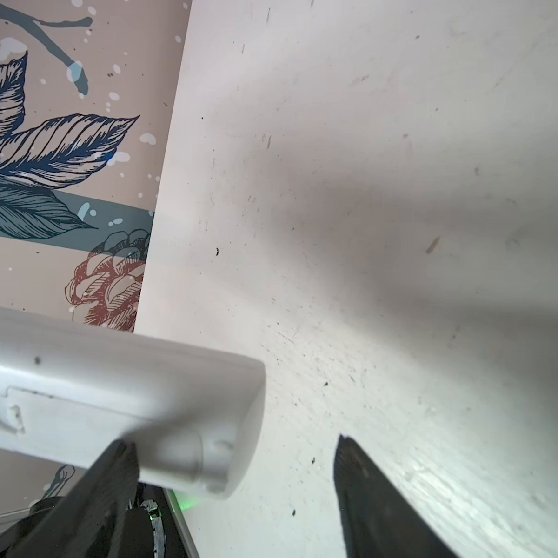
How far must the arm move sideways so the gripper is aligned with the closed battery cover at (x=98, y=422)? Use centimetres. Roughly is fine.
4 centimetres left.
